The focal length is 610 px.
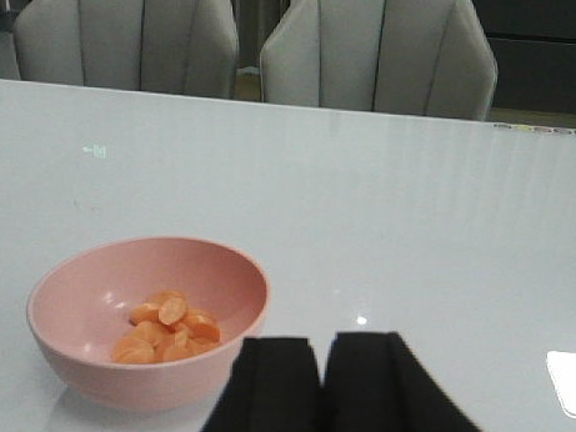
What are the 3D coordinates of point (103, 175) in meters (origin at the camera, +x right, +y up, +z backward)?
(-0.194, 0.043, -0.654)

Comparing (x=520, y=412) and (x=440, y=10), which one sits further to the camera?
(x=440, y=10)

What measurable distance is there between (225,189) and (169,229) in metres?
0.101

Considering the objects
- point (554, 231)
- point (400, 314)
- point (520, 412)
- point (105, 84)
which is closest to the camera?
point (520, 412)

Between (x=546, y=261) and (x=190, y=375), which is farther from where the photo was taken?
(x=546, y=261)

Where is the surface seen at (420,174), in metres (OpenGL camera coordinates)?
(0.153, 0.048, -0.706)

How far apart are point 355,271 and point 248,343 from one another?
1.295 feet

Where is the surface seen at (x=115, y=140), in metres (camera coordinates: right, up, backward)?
(-0.208, 0.091, -0.751)

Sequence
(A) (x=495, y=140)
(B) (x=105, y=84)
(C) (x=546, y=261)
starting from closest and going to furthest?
(C) (x=546, y=261) → (A) (x=495, y=140) → (B) (x=105, y=84)

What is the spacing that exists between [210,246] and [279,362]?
31.2 centimetres

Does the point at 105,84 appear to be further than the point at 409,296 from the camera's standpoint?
Yes

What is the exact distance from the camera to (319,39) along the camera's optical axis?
1290mm

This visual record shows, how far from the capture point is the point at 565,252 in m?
0.556

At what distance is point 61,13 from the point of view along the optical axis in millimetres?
1348

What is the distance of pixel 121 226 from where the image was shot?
0.558 m

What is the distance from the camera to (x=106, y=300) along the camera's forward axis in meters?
0.406

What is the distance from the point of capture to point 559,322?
459 millimetres

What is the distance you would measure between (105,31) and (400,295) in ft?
3.731

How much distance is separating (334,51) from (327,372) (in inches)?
49.23

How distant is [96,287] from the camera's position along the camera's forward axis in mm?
404

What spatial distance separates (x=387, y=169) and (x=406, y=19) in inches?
26.59

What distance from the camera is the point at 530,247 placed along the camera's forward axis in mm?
562

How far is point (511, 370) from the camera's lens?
1.336 ft
